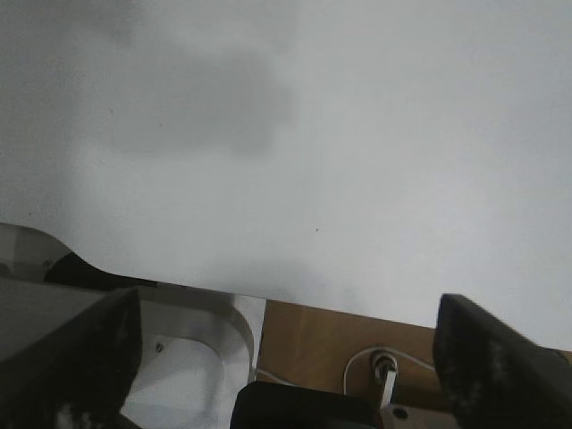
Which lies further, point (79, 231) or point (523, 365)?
point (79, 231)

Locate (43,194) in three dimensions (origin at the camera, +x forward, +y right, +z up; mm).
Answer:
(320, -170, 7)

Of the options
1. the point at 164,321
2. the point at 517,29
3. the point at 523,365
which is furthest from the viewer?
the point at 164,321

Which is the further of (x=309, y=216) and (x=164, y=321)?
(x=164, y=321)

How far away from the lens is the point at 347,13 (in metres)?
0.284

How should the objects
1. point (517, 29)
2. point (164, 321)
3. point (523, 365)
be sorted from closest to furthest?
point (523, 365) → point (517, 29) → point (164, 321)

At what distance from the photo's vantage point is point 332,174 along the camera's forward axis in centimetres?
30.3

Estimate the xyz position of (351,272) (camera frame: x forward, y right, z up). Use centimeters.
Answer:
(31.4, 4.3, -4.6)

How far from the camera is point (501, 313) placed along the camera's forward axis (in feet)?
1.022

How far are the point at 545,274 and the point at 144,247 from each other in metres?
0.271

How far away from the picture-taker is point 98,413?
9.8cm

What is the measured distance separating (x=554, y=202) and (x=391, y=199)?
104 millimetres

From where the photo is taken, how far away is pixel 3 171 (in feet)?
1.048

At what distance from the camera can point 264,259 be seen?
316 millimetres

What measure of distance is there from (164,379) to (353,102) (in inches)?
13.73

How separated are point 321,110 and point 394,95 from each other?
0.047m

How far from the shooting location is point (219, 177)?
308 millimetres

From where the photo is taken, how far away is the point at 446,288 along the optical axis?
31.2cm

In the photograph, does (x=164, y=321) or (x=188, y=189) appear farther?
(x=164, y=321)

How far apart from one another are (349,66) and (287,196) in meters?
0.092

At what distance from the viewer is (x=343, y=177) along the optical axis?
11.92 inches

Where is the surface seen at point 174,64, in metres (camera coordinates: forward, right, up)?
(0.297, -0.074, 0.090)

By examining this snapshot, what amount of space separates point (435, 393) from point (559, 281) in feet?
2.344
